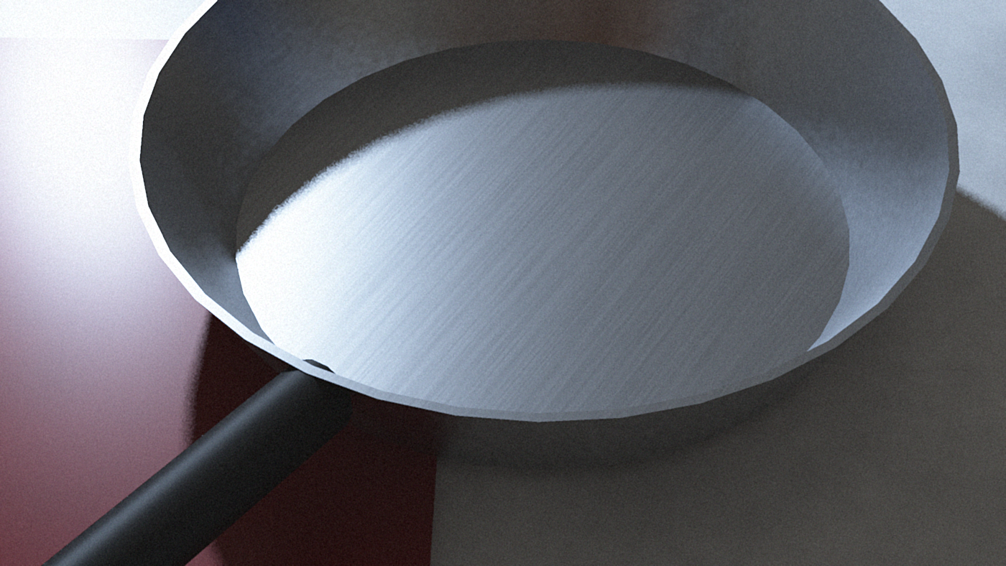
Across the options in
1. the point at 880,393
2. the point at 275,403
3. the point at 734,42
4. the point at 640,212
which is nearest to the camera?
the point at 275,403

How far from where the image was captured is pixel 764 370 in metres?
0.628

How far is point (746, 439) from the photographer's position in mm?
618

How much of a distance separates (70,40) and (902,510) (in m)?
0.328

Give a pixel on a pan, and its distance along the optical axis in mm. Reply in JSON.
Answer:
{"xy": [522, 225], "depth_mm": 673}

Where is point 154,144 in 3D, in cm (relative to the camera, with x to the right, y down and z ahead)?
(-10.2, -4.1, 64.6)

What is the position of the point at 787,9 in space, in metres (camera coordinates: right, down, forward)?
(0.091, -0.087, 0.708)

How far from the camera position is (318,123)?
0.709 meters

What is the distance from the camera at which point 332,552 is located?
23.04 inches

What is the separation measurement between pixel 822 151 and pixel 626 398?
0.124 meters

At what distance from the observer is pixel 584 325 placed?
0.641m

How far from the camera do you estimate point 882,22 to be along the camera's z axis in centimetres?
68.1

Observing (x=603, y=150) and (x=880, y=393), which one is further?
(x=603, y=150)

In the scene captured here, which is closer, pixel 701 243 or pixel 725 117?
pixel 701 243

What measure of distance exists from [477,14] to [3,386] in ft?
0.683

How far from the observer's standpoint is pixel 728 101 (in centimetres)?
71.6

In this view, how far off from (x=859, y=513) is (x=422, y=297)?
14.3 cm

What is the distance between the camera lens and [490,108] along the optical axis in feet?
2.342
